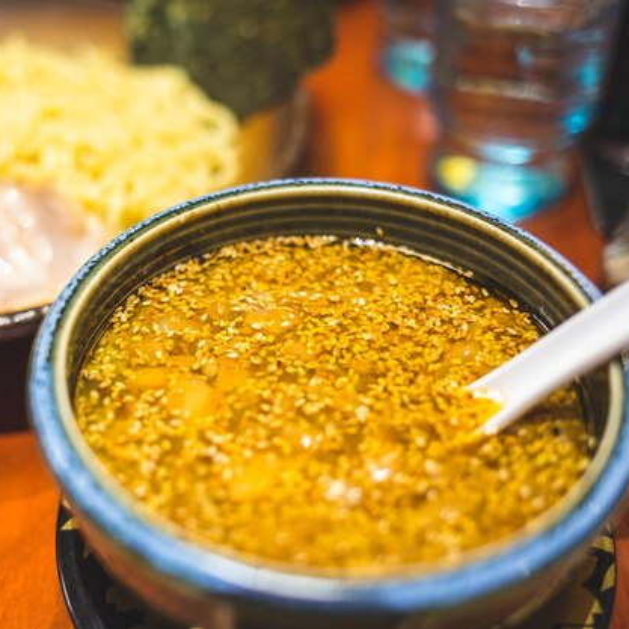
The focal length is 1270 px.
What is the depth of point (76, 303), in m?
0.284
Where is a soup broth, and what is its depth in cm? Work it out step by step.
Pixel: (323, 405)
Opposite edges: (83, 368), (590, 445)
Apparent size = sqrt((590 - 83)^2 + (445 - 368)^2) = 513 px
Physical size ≈ 11.7 cm
Distance = focal length * physical size / apparent size = 1270 * 11.7 / 513 = 29.0 cm
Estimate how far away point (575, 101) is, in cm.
42.1
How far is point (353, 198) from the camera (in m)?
0.314
